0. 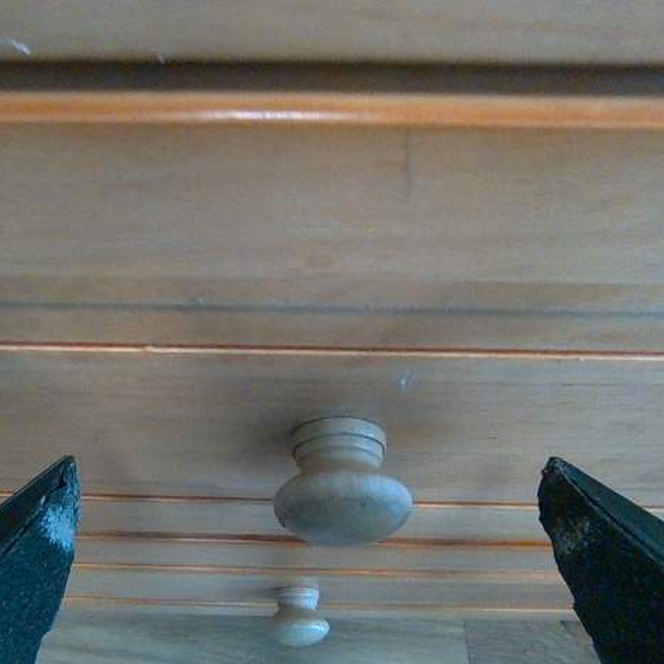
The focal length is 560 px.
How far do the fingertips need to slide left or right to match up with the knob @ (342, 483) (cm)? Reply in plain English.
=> To line the gripper up with the knob @ (342, 483), it needs to move 0.7 centimetres to the right.
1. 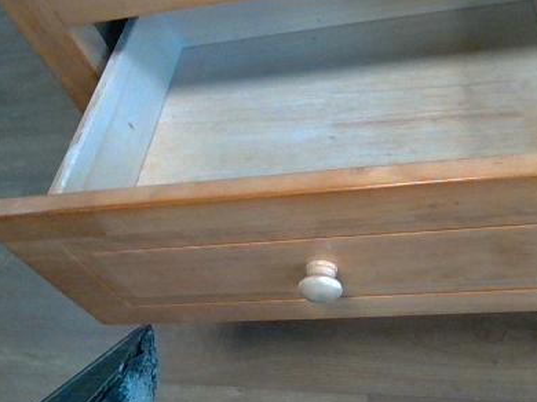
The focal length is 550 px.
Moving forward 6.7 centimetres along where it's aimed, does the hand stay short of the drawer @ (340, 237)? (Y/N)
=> Y
